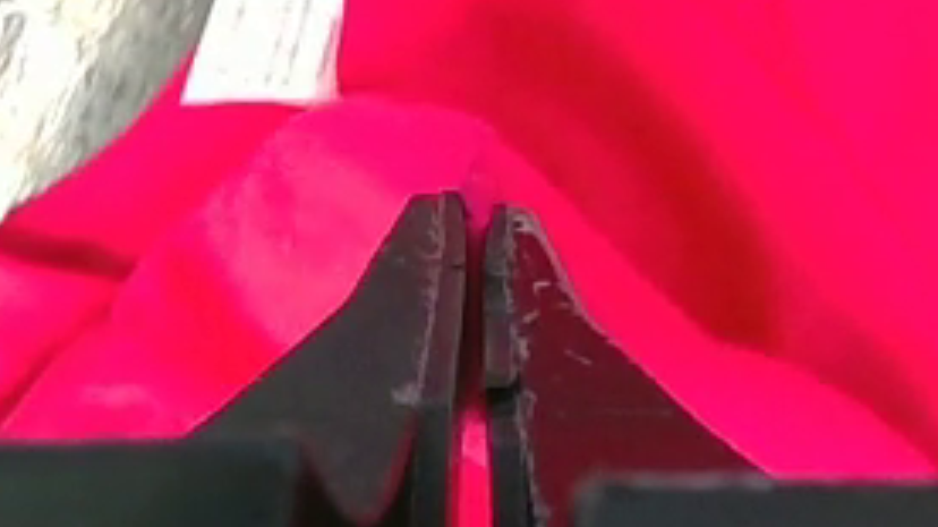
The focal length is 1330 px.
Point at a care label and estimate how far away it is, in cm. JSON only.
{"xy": [270, 42], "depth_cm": 25.6}
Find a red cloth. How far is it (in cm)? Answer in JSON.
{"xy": [936, 134], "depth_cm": 26.9}
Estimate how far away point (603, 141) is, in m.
0.264
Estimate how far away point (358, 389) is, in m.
0.093
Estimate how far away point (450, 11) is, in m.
0.256
